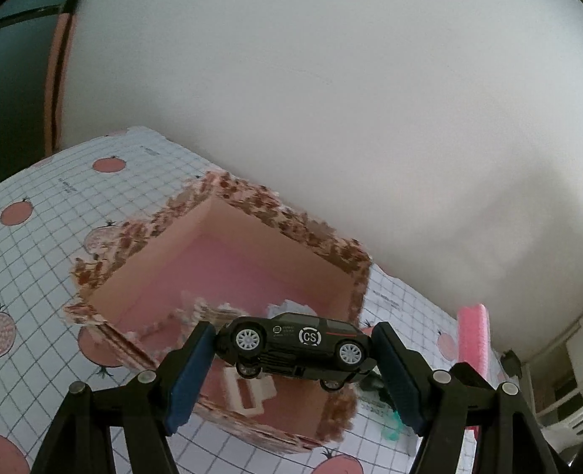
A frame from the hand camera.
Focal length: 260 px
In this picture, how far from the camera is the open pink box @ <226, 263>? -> 13.9 inches
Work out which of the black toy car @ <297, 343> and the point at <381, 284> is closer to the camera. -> the black toy car @ <297, 343>
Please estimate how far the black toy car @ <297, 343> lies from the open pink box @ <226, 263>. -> 10.6 inches
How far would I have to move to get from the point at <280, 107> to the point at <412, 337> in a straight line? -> 20.6 inches
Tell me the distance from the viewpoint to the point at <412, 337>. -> 15.8 inches
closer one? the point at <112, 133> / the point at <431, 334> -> the point at <431, 334>
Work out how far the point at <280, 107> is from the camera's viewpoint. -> 19.8 inches
